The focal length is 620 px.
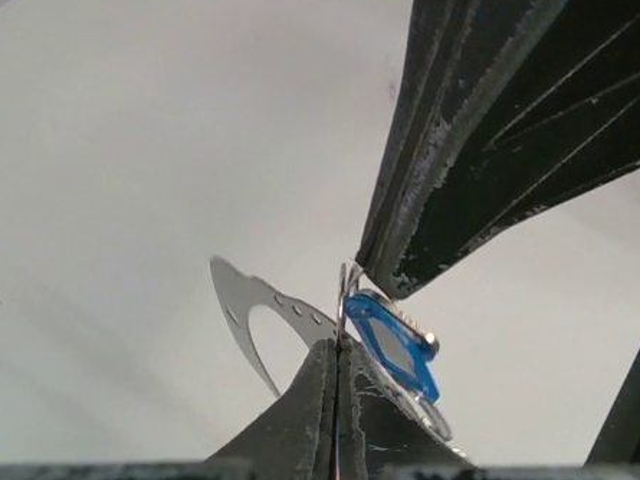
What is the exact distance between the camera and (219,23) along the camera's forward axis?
66.1 centimetres

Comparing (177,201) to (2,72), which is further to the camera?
(2,72)

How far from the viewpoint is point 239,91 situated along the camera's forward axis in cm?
60.2

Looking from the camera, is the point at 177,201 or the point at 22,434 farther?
the point at 177,201

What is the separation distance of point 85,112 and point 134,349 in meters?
0.255

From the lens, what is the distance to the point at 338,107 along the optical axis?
58.9 cm

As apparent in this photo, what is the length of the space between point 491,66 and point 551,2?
0.043 ft

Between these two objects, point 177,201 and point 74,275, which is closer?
point 74,275

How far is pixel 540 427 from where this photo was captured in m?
0.406

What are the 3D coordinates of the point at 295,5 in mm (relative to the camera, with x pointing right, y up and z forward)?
(-25, 251, 681)

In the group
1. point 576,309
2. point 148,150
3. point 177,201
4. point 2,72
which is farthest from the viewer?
point 2,72

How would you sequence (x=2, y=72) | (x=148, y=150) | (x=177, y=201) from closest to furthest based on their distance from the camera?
1. (x=177, y=201)
2. (x=148, y=150)
3. (x=2, y=72)

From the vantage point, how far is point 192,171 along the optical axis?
543 millimetres

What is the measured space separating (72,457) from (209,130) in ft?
0.996

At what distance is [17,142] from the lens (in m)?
0.563

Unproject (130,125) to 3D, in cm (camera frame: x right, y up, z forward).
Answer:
(-17.2, 10.3, 57.6)

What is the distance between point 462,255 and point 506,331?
341mm

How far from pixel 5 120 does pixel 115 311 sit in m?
0.241

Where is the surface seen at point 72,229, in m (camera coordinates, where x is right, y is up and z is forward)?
(-0.199, 0.008, 0.508)

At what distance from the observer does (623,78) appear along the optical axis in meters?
0.109

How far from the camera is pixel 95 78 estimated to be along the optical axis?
61.3 centimetres

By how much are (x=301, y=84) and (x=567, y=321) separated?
33.1 centimetres

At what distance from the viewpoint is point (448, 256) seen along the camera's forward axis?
0.429 feet
